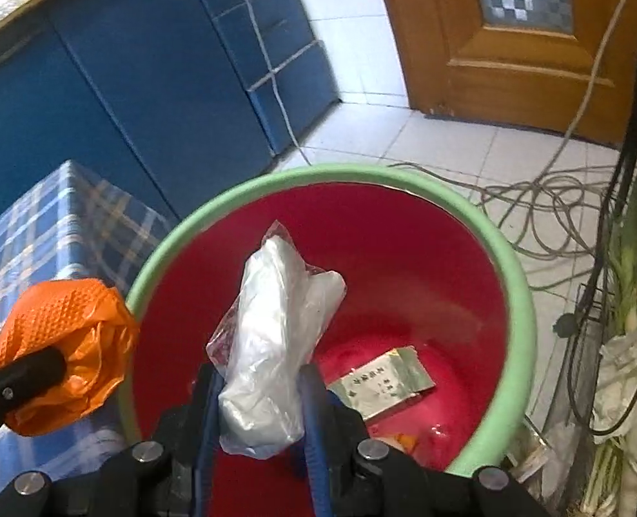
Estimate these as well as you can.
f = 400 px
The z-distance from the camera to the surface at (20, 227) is 35 centimeters.
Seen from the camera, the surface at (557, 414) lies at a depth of 53 centimeters.
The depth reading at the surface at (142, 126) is 82 centimeters.
